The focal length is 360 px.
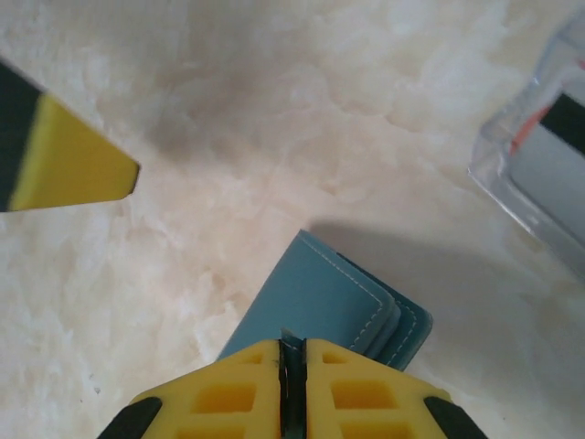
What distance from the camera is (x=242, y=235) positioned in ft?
0.629

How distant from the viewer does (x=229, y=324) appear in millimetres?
183

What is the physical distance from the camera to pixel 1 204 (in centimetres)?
9.9

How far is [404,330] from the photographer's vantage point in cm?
11.5

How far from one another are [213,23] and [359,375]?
0.807 feet

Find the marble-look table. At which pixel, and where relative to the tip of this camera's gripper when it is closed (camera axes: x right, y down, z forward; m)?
(228, 110), offset (-0.039, -0.104, 0.123)

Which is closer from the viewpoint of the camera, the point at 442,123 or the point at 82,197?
the point at 82,197

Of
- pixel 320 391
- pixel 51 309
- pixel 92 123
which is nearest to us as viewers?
pixel 320 391

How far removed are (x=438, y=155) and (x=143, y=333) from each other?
183 mm

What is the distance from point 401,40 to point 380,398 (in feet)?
0.559

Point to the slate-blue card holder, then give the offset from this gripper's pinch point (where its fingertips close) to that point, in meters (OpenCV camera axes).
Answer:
(315, 306), offset (0.008, -0.005, 0.039)

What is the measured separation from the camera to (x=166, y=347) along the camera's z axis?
0.642 ft

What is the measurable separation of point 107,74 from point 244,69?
132mm

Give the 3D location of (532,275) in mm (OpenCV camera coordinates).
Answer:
(90, 20, 134)

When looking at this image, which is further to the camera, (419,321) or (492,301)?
(492,301)

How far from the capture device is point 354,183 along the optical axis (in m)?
0.172

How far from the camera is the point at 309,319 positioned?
13.1 cm

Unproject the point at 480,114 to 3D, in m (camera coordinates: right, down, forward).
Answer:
(0.081, -0.047, 0.155)

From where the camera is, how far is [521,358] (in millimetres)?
129
